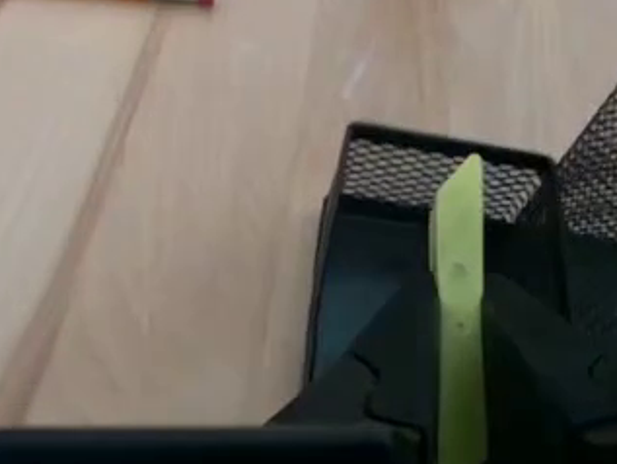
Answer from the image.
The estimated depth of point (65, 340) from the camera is 0.152 m.
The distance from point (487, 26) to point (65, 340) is 0.174 m.
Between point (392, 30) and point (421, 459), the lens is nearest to point (421, 459).
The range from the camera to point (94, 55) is 0.193 m.
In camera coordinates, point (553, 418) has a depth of 0.059 m.
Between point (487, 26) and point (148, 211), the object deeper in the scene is point (487, 26).
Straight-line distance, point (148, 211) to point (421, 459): 0.127 m.
